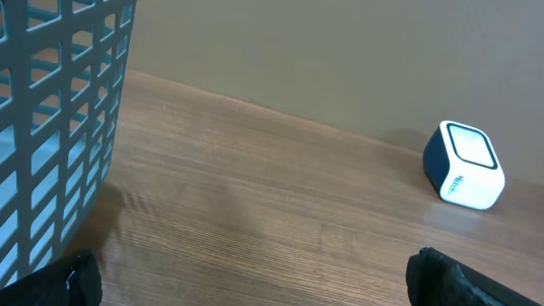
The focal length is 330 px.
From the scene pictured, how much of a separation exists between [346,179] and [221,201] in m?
0.205

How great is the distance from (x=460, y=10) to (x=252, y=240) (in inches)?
18.90

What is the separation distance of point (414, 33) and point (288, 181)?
0.330 meters

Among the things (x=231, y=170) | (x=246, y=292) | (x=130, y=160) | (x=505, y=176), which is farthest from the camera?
(x=505, y=176)

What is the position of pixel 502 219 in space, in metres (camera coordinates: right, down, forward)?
(0.358, 0.102, 0.521)

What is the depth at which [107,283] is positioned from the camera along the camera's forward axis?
0.259m

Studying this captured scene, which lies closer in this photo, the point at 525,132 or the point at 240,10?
the point at 240,10

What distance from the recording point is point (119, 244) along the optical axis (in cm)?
29.2

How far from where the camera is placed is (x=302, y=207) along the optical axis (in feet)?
1.346

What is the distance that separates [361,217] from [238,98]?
0.329 m

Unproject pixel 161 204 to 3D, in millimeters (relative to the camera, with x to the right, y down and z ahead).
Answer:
(-118, 55, 347)

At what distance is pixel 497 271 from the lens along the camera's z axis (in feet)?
1.345

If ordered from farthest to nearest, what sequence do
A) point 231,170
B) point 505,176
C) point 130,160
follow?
point 505,176 → point 231,170 → point 130,160

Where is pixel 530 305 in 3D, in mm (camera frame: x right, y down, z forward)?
(49, 29, 64)

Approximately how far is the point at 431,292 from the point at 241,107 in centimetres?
53.6

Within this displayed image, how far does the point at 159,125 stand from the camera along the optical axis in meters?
0.475

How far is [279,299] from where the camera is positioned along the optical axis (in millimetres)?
292

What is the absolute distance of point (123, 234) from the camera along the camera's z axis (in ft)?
0.993

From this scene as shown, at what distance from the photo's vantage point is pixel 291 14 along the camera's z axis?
54.4 cm

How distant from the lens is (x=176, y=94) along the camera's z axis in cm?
57.6

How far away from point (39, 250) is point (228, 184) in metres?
0.236

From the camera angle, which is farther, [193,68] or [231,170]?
[193,68]

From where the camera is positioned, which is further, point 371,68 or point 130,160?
point 371,68
